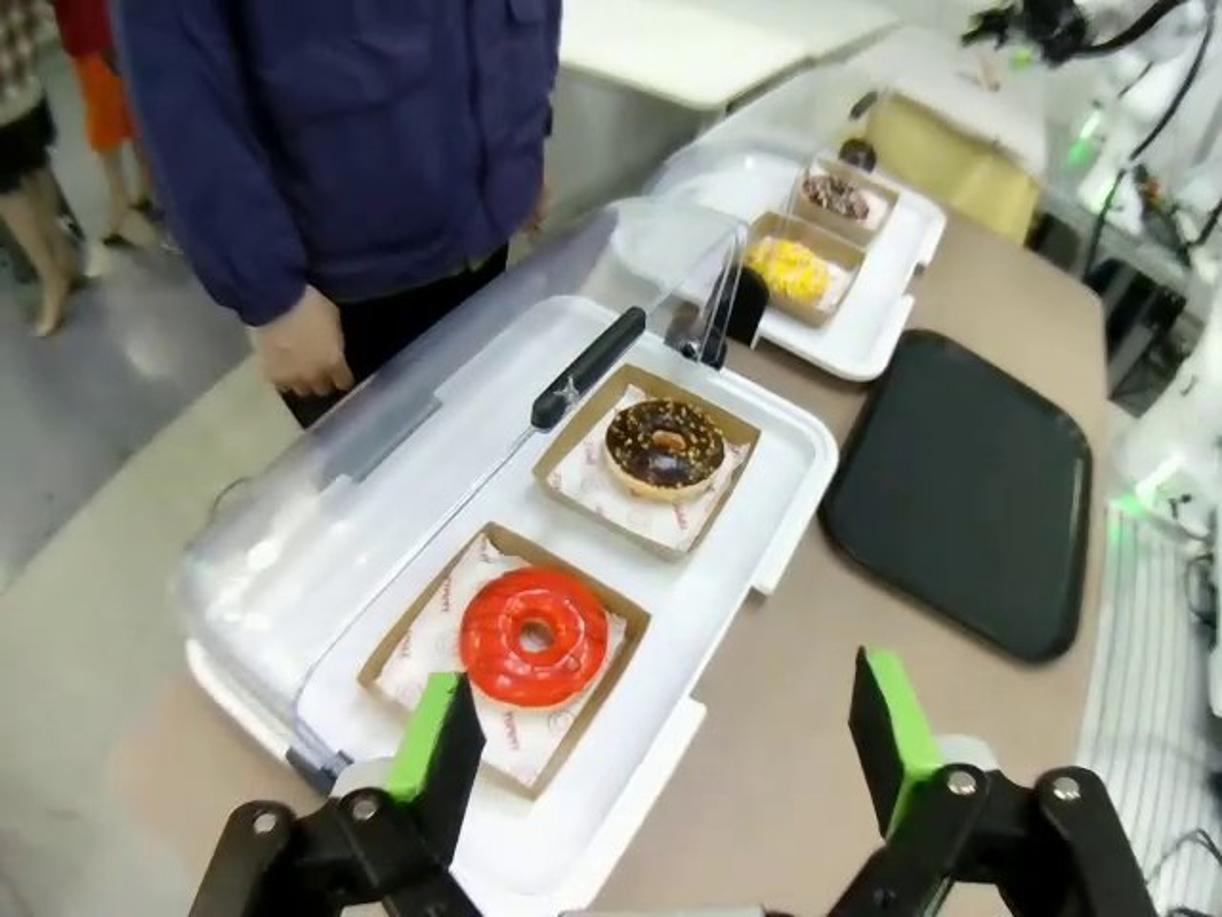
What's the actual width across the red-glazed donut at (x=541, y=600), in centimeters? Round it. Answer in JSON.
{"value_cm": 9}

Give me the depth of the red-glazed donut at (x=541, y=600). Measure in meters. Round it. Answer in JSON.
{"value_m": 0.43}

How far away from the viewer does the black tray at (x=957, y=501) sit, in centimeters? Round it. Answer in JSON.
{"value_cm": 58}

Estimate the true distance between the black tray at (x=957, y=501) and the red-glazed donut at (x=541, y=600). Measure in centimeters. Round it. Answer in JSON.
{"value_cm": 39}

